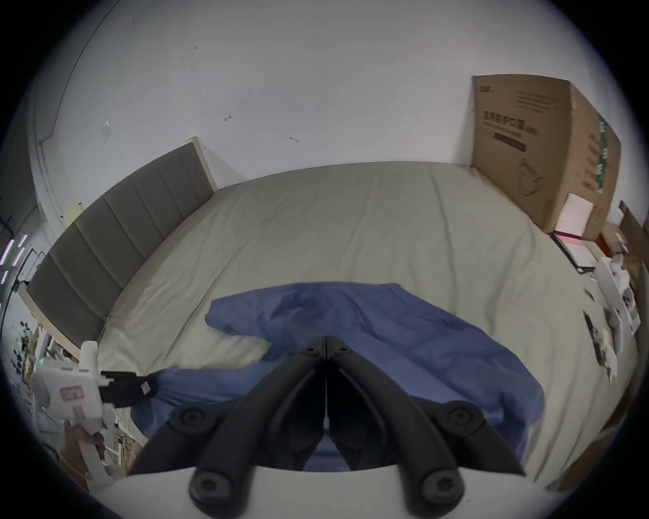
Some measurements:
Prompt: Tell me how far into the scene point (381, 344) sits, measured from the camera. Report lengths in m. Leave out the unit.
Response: 0.232

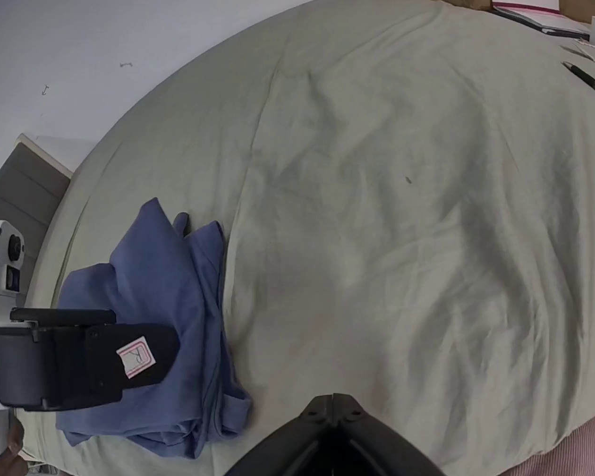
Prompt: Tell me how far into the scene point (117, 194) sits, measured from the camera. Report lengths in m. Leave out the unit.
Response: 0.408

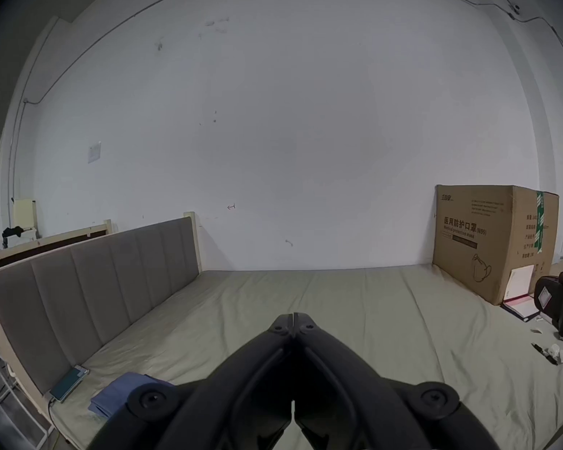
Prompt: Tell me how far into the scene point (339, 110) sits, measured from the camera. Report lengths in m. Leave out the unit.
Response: 1.032

